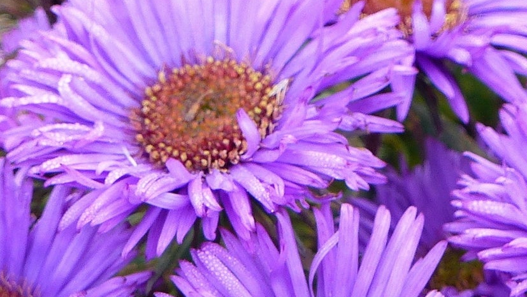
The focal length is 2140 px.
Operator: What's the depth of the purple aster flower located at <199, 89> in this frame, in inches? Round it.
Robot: The purple aster flower located at <199, 89> sits about 9 inches away.
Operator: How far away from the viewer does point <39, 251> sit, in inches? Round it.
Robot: Approximately 9 inches.
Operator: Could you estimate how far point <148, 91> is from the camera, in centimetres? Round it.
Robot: 23 centimetres from the camera.
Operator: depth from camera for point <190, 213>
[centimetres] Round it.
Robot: The depth is 21 centimetres.
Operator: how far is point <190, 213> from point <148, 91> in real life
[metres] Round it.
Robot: It comes to 0.02 metres.
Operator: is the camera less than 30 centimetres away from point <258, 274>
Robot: Yes.
